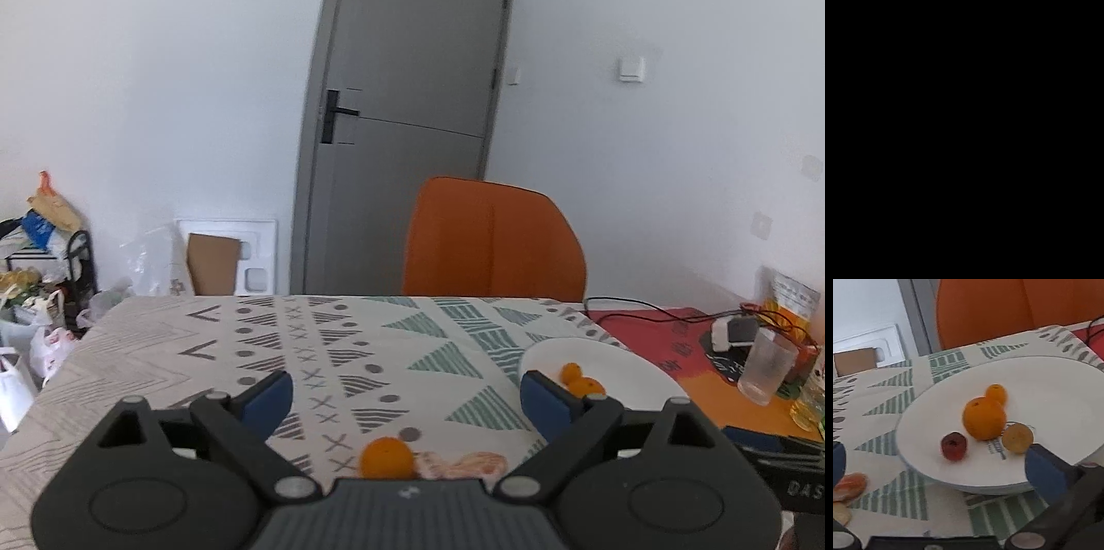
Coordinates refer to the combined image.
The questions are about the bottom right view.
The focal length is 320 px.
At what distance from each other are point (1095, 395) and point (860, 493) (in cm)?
23.3

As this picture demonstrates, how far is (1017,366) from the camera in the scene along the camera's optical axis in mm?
363

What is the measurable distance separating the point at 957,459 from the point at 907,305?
1.506 metres

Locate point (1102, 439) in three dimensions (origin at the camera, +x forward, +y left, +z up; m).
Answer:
(0.224, -0.098, -0.020)

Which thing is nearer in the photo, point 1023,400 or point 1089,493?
point 1089,493

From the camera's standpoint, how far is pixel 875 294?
159.0cm

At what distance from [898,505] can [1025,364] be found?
0.205 m

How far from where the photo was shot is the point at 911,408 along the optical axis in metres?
0.326

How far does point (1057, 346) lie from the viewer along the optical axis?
45.2cm

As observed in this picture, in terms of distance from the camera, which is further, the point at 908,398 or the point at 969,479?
the point at 908,398

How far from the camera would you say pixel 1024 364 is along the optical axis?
1.183 feet

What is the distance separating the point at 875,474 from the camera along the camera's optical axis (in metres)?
0.301

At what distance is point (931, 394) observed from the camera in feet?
1.140

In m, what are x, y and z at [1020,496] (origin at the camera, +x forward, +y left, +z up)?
(0.244, -0.041, -0.064)

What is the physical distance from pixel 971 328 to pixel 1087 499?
0.687 meters

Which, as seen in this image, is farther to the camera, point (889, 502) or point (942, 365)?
point (942, 365)

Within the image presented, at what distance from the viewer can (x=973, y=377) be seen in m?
0.366
